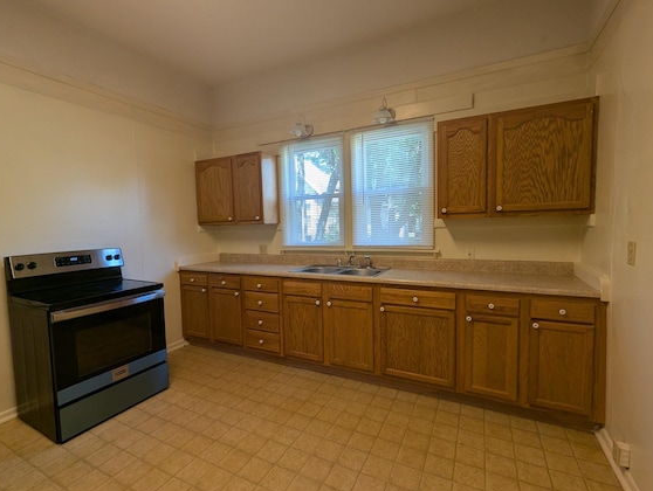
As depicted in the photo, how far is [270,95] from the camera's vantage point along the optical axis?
144 inches

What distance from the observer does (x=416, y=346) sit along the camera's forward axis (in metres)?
2.50

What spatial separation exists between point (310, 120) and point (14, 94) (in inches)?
95.0

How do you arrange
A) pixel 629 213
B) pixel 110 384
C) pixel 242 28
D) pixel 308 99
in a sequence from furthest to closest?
pixel 308 99, pixel 242 28, pixel 110 384, pixel 629 213

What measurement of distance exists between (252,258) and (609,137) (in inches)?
133

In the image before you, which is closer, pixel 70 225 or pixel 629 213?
pixel 629 213

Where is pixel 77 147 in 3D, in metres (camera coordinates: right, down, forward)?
(-2.13, -0.84, 2.72)

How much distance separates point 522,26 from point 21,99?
388 cm

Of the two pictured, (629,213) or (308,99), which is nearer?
(629,213)

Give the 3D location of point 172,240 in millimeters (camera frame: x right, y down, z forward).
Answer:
(-1738, -61, 3592)

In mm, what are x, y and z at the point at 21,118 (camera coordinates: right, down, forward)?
(-2278, -950, 2365)

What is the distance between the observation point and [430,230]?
2976 mm

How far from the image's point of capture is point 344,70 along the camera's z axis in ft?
10.6

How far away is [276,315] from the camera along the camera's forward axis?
3.08 meters

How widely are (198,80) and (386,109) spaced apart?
93.4 inches

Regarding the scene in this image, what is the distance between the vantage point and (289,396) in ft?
8.47

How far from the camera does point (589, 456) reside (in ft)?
6.12

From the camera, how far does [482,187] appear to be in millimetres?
2459

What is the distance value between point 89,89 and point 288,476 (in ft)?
11.1

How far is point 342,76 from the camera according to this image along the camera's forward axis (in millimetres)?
3252

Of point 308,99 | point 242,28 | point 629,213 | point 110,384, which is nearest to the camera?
point 629,213

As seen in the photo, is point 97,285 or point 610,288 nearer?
point 610,288

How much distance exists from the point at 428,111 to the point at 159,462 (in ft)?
10.8
